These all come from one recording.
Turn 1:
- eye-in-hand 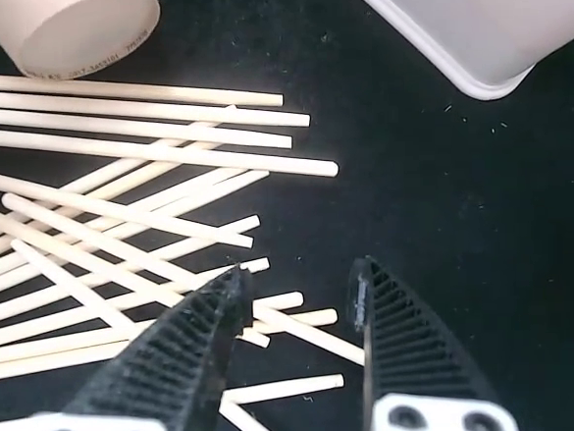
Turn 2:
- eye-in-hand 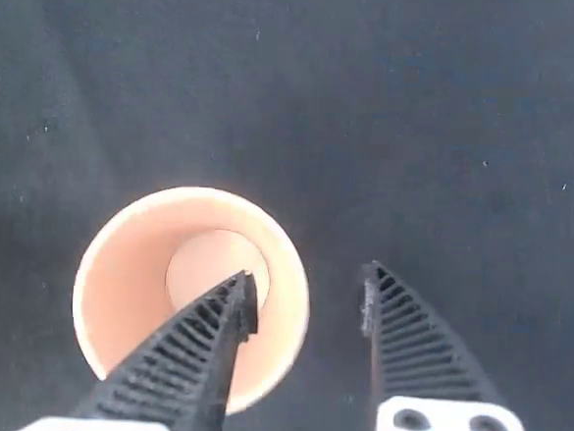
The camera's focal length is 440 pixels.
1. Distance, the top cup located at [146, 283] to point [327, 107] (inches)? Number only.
5.2
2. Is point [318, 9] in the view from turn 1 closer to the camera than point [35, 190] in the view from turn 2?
yes
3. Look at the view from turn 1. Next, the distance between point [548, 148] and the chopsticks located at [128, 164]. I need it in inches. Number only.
6.9
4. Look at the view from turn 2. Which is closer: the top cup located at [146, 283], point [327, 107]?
top cup located at [146, 283]
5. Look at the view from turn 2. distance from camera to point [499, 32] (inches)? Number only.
9.9
